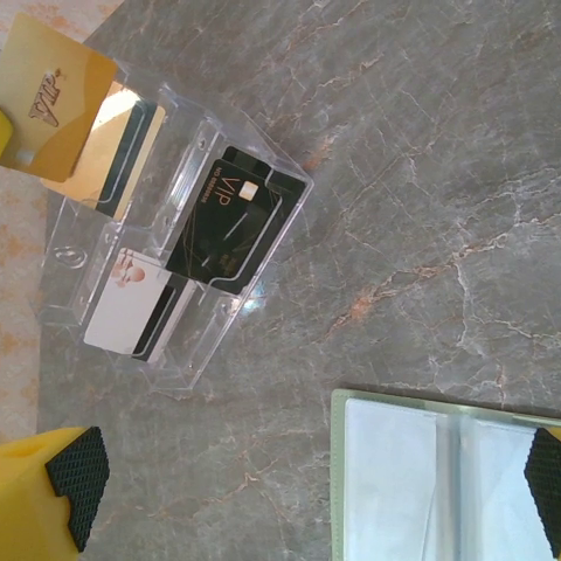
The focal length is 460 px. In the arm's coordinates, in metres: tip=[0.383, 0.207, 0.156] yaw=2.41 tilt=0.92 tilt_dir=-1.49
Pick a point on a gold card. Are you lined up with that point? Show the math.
Gold card: pixel (50, 82)
Going straight down, the gripper lands at: (542, 388)
Offset right in the image ≈ -0.208 m
Offset up in the image ≈ 0.166 m
Image right, in the arm's axes = (cos(yaw), sin(yaw)) = (cos(2.41), sin(2.41)) = (-0.744, 0.668)
Image up, in the arm's axes = (-sin(yaw), cos(yaw)) = (-0.668, -0.744)
Move = offset right × image right + offset up × image up = -0.208 × (-0.744, 0.668) + 0.166 × (-0.668, -0.744) = (0.044, -0.262) m
Goal = tip + move = (0.383, 0.207) + (0.044, -0.262) = (0.427, -0.055) m
Length of the move = √(0.044² + (-0.262)²) = 0.266 m
Lined up (within 0.02 m)? 0.266 ≥ 0.02, so no
